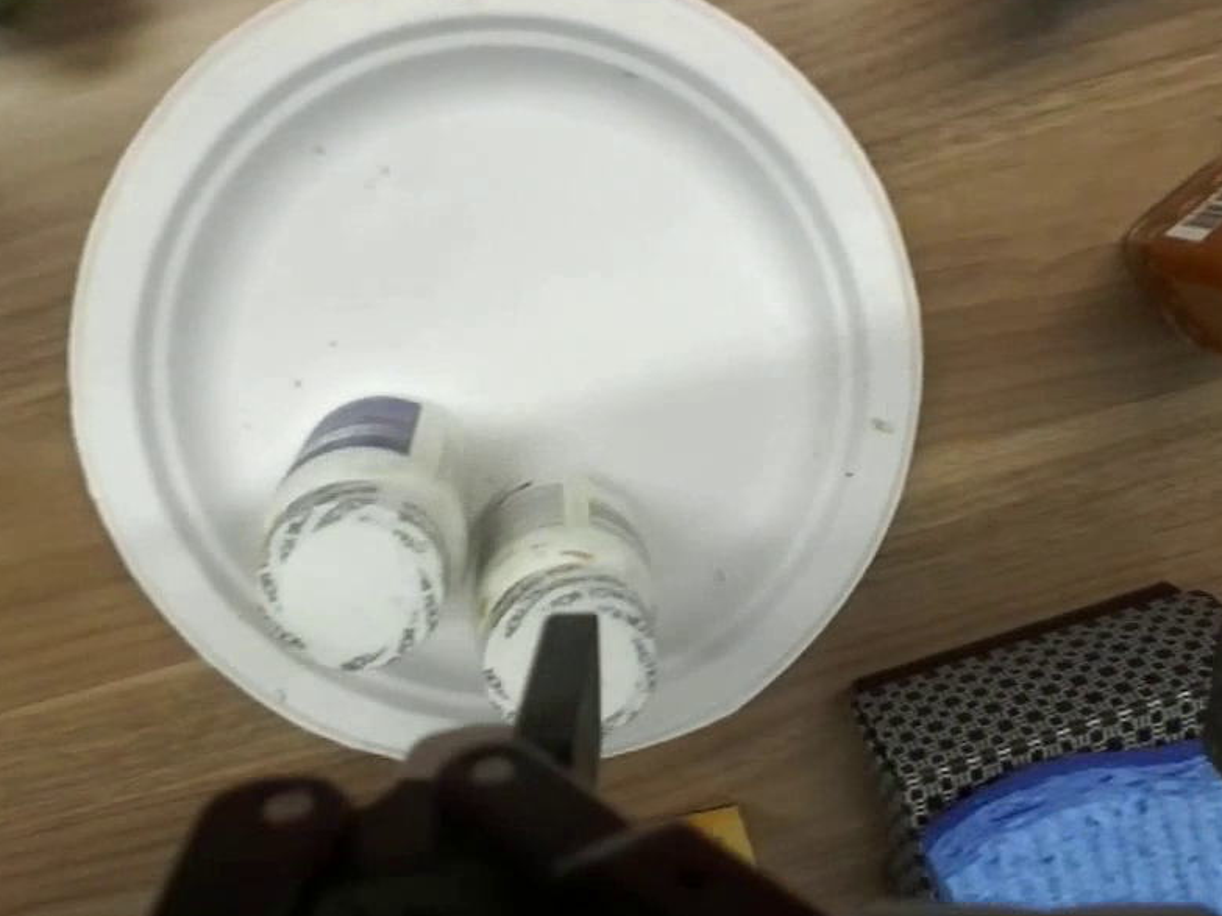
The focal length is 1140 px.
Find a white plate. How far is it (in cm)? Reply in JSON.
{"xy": [497, 195], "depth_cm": 30.3}
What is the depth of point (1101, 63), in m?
0.315
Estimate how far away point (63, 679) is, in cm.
33.0
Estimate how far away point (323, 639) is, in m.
0.246
